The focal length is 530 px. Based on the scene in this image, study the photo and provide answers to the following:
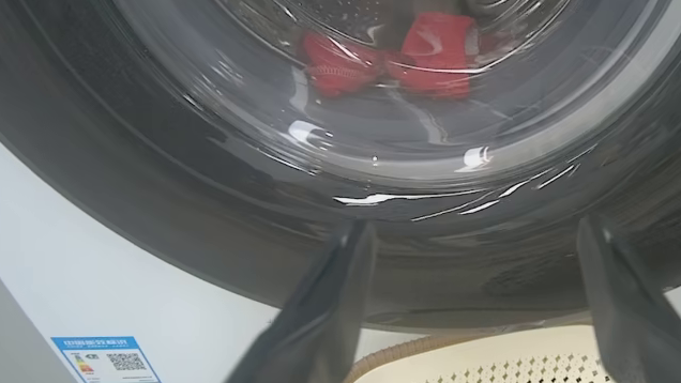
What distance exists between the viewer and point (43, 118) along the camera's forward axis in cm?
30.8

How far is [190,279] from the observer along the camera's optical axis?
0.430 m

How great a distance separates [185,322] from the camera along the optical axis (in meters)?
0.468

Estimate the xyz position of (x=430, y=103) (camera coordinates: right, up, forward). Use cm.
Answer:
(6.2, 6.0, 35.7)

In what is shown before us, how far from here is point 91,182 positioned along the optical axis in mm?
330

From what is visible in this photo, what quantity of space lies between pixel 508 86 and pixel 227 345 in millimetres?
321

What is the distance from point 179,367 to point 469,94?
0.351m

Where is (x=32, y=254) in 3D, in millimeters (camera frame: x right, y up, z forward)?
(-207, -42, 423)

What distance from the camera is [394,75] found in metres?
0.367

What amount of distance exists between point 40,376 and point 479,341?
47.0 cm

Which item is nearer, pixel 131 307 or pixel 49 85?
pixel 49 85

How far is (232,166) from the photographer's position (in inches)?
13.39

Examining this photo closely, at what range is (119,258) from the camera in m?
0.420

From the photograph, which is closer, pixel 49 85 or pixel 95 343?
pixel 49 85

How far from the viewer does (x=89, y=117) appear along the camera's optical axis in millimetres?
312

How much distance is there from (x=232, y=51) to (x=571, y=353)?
1.216 feet

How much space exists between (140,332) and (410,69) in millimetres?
306

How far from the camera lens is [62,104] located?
30.7cm

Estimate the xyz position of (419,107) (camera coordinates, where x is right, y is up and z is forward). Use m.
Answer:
(0.054, 0.057, 0.359)

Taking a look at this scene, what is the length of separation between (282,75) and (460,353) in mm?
266
